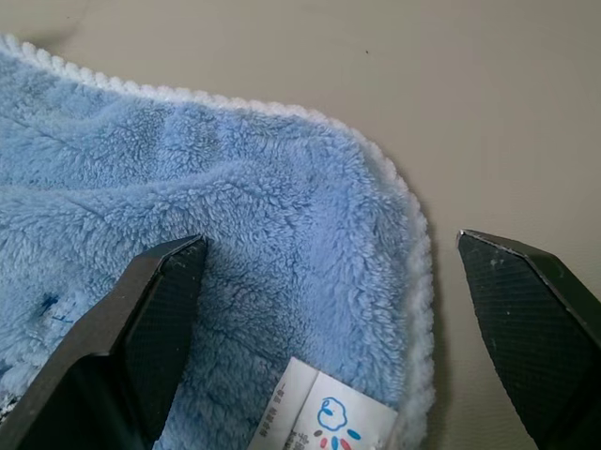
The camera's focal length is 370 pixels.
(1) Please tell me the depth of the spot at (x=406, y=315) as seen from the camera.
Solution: 8.7 centimetres
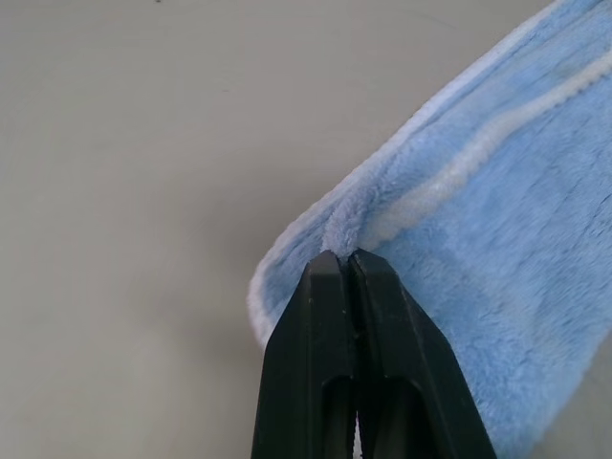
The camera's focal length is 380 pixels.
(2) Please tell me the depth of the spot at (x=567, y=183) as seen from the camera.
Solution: 12.2 centimetres
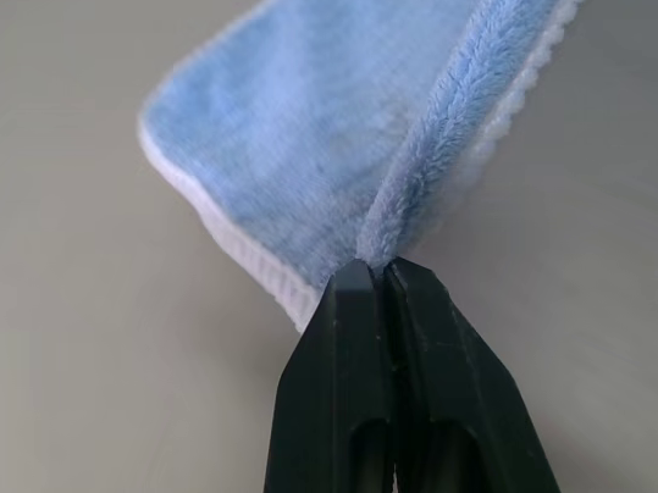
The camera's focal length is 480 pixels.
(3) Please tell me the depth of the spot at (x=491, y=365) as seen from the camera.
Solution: 6.6 centimetres
